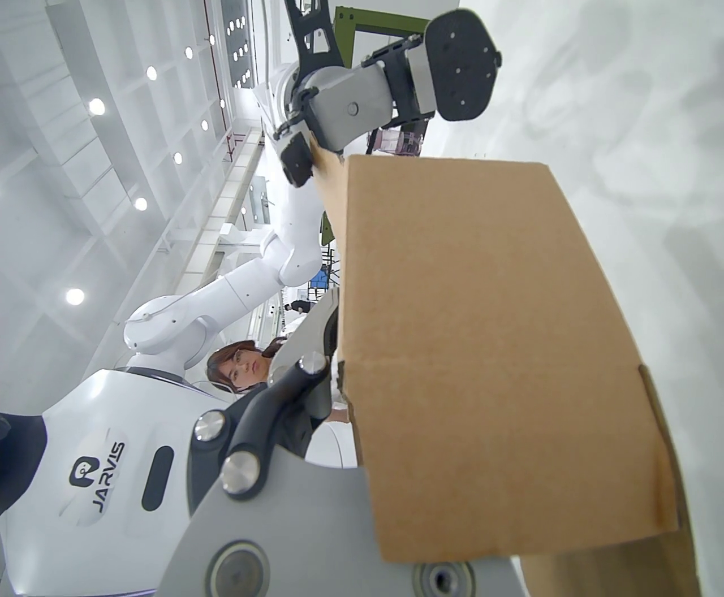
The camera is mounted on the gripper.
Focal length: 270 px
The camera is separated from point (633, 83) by 6.0in.
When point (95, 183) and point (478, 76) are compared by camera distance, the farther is point (95, 183).
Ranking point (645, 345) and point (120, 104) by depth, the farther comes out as point (120, 104).
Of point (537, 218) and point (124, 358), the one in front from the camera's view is point (537, 218).
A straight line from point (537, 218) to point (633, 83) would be 6.8in long.
